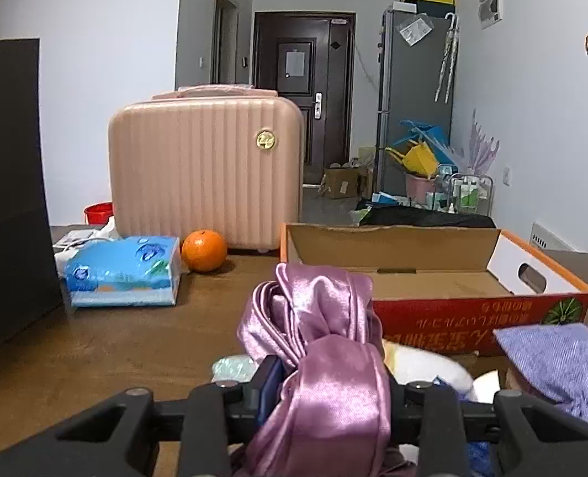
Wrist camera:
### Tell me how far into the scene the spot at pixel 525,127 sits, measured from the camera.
1.628 meters

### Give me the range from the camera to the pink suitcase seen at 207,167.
0.594 meters

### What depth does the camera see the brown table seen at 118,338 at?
0.400 meters

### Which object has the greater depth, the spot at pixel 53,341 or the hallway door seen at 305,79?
The hallway door seen at 305,79

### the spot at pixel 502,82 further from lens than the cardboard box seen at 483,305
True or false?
True

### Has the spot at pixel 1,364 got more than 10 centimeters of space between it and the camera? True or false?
True

